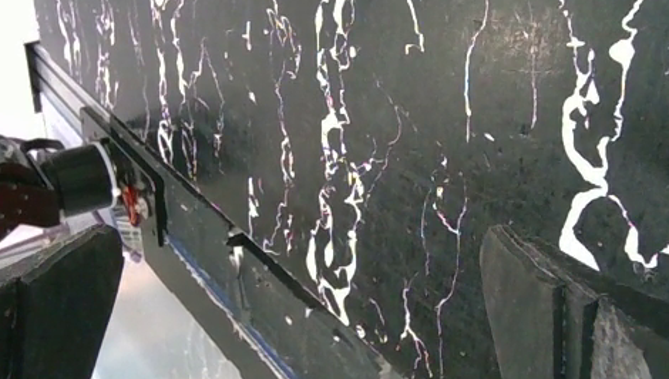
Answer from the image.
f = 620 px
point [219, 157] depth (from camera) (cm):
40.6
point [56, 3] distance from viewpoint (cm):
64.2
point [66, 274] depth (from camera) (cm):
11.7
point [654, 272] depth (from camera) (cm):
18.2
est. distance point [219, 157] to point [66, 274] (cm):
29.2
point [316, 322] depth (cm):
36.2
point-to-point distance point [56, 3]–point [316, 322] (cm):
48.4
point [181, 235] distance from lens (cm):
51.1
